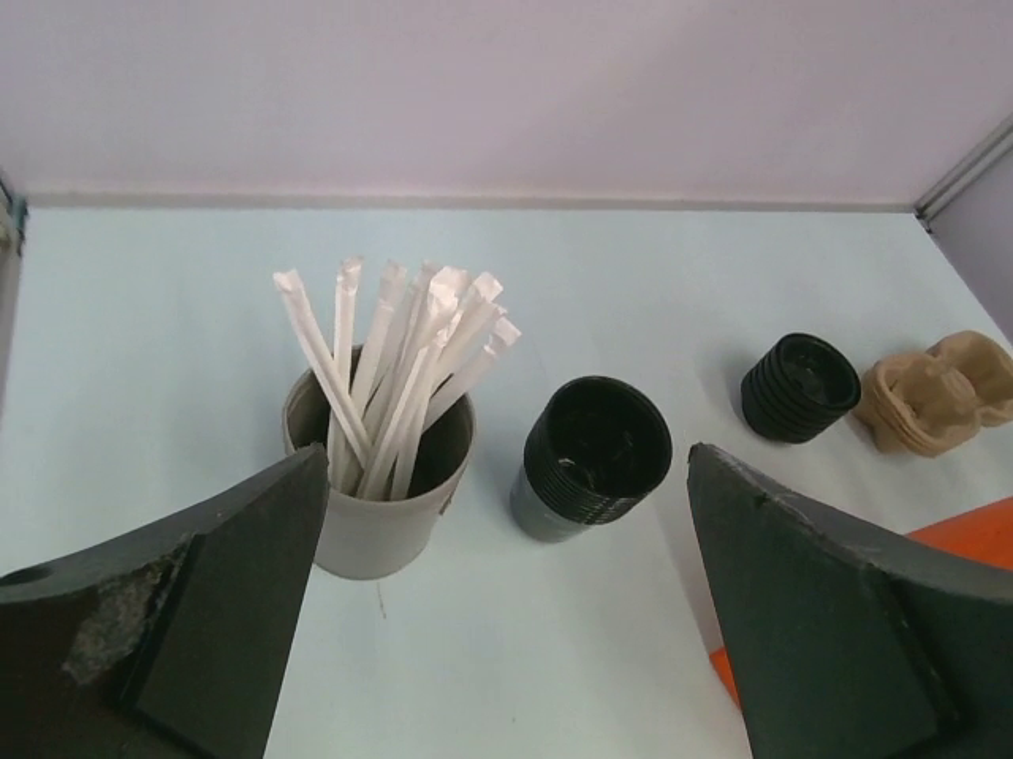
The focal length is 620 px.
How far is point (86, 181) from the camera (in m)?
0.560
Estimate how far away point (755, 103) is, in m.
0.687
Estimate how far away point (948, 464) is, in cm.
66.8
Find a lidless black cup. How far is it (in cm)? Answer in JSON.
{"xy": [599, 441], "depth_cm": 46.3}
